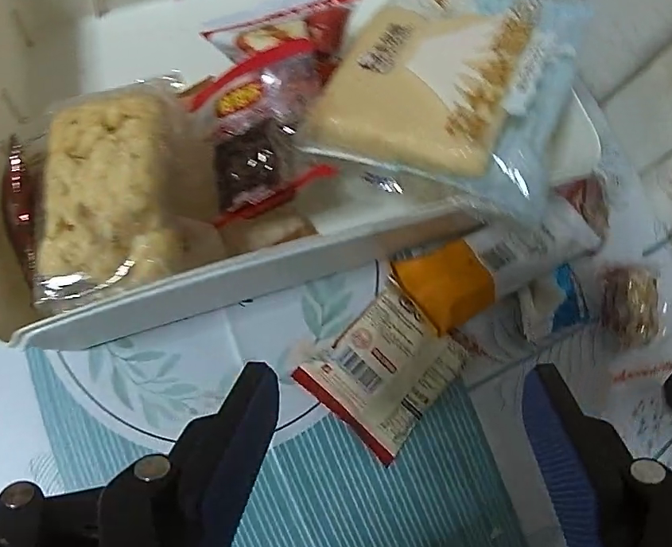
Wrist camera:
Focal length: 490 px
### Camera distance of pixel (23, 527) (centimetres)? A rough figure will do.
Pixel (23, 527) appears at a camera distance of 6 centimetres.

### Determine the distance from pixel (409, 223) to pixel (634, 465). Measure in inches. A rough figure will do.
The direct distance between pixel (409, 223) and pixel (634, 465) works out to 6 inches.

